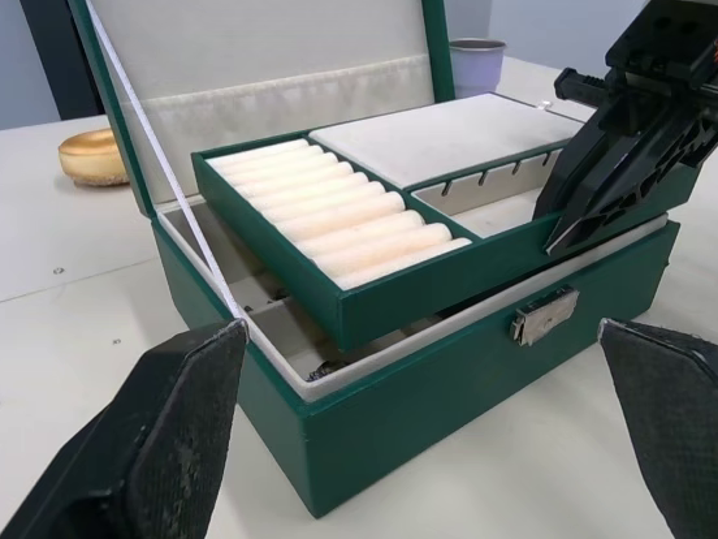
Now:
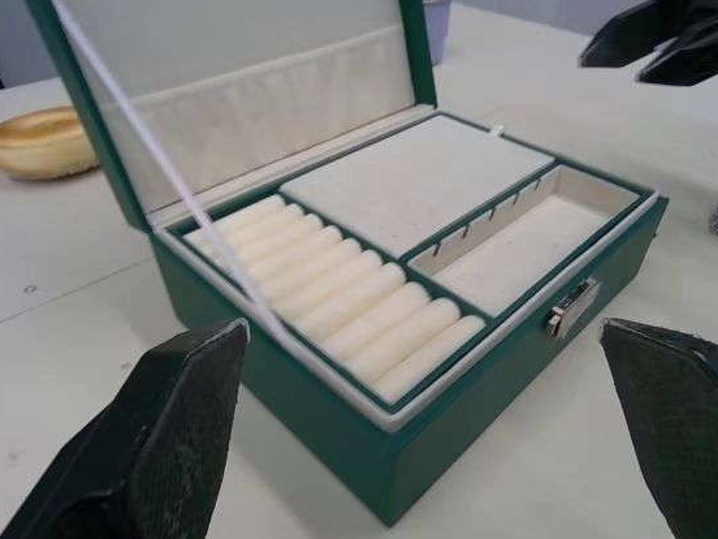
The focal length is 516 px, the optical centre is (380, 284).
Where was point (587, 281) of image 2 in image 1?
[563, 290]
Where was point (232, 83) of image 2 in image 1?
[252, 95]
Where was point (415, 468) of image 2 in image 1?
[340, 450]
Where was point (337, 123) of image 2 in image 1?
hidden
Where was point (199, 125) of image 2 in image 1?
[217, 130]
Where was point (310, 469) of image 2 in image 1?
[254, 452]
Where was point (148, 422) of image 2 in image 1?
on the gripper
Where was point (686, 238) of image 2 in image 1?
[715, 275]
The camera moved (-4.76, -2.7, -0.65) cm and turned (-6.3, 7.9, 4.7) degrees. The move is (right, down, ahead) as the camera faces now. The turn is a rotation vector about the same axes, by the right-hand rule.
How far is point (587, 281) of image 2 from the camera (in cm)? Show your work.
In image 1: (563, 290)
Lens distortion: small
Without the rotation = (563, 290) rotated by (6.3, -7.9, -4.7) degrees = (485, 222)
Shift in x = 485 − 587 = -102 px
Pixels from centre = 485 − 380 = 105 px
Depth = (focal length × move right − pixels from centre × move ahead) / shift = (516 × (-4.76) − 105 × (-0.65)) / (-102) = (-2456.16 − (-68.25)) / (-102) = -2387.91 / (-102) = 23.4 cm
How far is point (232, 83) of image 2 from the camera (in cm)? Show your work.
In image 1: (252, 95)
Lens distortion: small
Without the rotation = (252, 95) rotated by (6.3, -7.9, -4.7) degrees = (145, 32)
Shift in x = 145 − 232 = -87 px
Pixels from centre = 145 − 380 = -235 px
Depth = (focal length × move right − pixels from centre × move ahead) / shift = (516 × (-4.76) − (-235) × (-0.65)) / (-87) = (-2456.16 − 152.75) / (-87) = -2608.91 / (-87) = 30.0 cm
